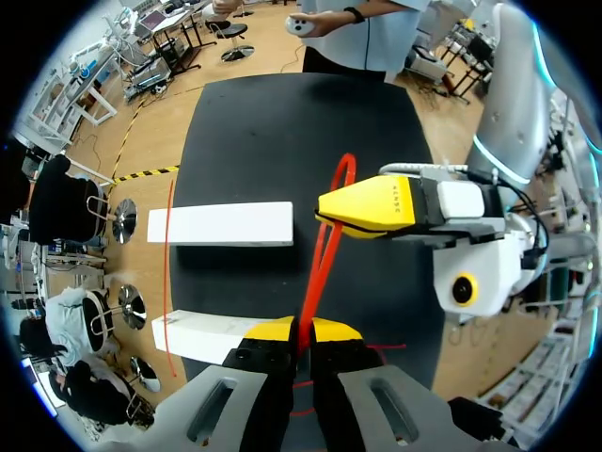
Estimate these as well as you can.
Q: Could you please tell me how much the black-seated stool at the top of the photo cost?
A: I'm sorry, but the photo can't tell me what the stool cost.
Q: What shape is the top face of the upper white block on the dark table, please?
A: A long rectangle.
Q: What's the z-distance of the surface at 213,356 from the camera? Answer in a sentence.
A: The range from the camera to the surface at 213,356 is 0.267m.
Q: distance from camera to the white boxes at 221,223? Answer in a sentence.
A: From where the picture was taken, the white boxes at 221,223 are about 0.300m away.
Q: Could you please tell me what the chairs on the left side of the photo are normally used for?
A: They are normally used for sitting on.
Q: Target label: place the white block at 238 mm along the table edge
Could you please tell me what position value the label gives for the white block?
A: 238 mm
